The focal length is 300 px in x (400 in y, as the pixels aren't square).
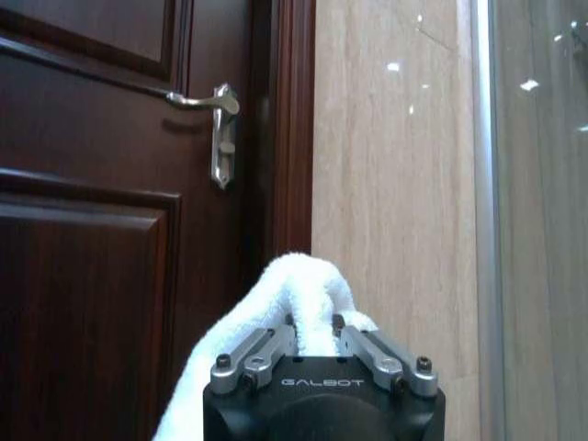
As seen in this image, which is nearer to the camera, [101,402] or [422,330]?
[101,402]

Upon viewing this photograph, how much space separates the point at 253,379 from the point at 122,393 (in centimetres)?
44.4

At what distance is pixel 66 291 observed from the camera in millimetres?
431

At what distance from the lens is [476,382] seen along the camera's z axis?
2.277 feet

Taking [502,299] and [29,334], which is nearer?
[29,334]

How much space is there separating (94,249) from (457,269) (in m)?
0.723

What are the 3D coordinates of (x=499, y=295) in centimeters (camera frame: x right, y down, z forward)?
(47.9, 12.9, 69.5)

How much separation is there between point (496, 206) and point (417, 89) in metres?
0.297

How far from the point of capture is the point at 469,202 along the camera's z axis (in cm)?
73.5

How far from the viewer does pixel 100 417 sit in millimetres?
443

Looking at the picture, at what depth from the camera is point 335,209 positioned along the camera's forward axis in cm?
54.0

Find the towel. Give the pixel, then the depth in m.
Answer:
(299, 297), 0.200 m

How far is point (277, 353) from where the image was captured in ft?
0.464

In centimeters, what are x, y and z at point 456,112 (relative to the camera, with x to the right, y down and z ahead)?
(39.6, -20.3, 73.2)

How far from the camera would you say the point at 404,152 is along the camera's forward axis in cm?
63.4

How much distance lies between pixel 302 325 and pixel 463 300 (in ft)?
2.127

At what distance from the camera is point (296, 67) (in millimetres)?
497

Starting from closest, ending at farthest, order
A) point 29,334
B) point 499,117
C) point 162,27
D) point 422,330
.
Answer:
point 29,334, point 162,27, point 422,330, point 499,117
